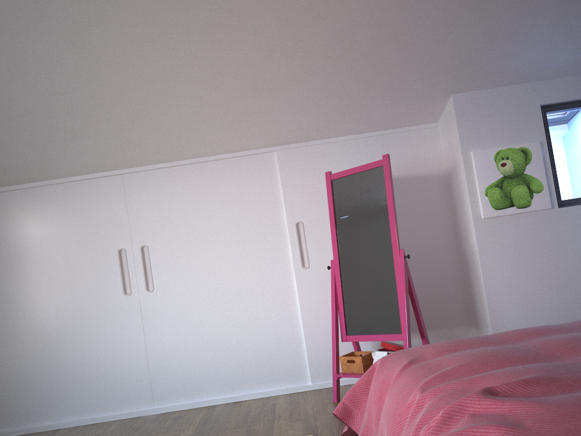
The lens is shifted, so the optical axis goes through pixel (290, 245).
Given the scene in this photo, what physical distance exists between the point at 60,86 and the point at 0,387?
7.38ft

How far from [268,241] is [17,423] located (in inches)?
86.4

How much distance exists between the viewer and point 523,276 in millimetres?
3240

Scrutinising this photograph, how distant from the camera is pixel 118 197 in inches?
143

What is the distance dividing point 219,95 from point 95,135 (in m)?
0.86

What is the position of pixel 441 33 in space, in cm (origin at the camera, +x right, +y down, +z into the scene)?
(80, -113, 267)

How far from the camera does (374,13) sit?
2.45 meters

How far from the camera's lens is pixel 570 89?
10.8 feet

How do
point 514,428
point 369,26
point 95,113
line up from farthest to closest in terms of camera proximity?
point 95,113, point 369,26, point 514,428

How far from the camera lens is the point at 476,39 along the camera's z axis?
109 inches

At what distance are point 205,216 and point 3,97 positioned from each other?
1.45m

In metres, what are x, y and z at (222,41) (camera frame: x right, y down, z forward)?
(-0.33, -1.01, 2.48)

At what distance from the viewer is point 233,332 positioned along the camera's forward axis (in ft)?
11.8

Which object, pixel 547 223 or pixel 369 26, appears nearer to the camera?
pixel 369 26

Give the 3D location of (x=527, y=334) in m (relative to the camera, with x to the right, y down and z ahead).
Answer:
(0.97, 0.36, 2.05)

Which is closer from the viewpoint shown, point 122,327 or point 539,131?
point 539,131

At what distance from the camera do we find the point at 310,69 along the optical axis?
2808 mm

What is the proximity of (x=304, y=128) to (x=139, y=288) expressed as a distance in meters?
1.63

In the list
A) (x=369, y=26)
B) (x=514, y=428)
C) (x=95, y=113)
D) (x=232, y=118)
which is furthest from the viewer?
(x=232, y=118)

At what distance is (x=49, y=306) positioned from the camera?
3606mm

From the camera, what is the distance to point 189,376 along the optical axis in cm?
359

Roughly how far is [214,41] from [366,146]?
4.99 feet
